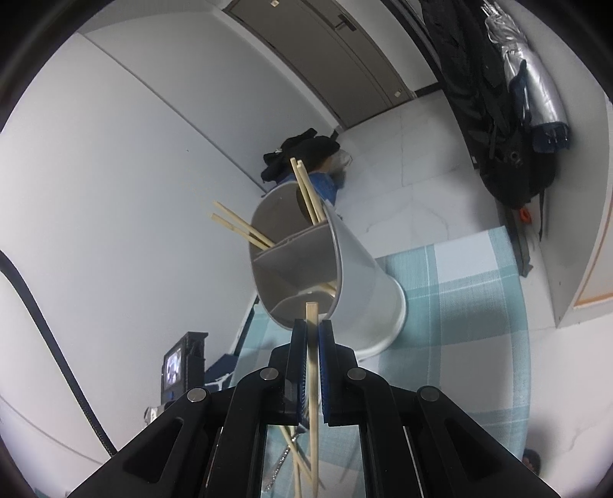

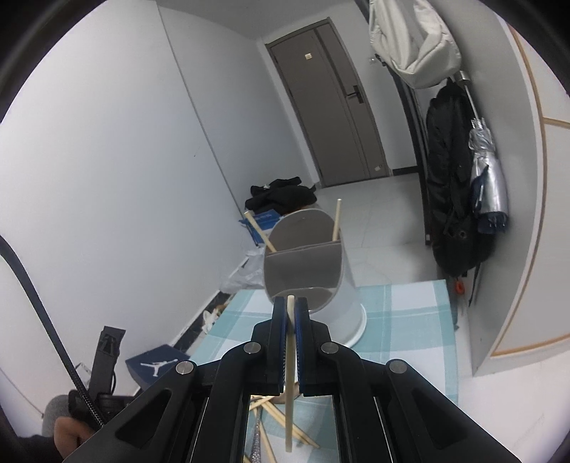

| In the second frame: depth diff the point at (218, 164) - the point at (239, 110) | -20.2 cm |
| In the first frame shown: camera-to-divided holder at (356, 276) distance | 19.3 cm |
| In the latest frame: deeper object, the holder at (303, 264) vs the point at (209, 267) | the point at (209, 267) |
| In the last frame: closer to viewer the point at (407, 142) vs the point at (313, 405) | the point at (313, 405) |
